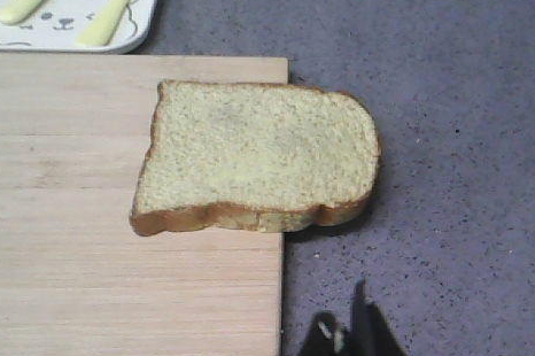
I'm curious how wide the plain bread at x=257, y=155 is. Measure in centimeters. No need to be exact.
Approximately 14 cm.

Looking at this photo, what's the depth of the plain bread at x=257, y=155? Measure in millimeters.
The plain bread at x=257, y=155 sits about 341 mm away.

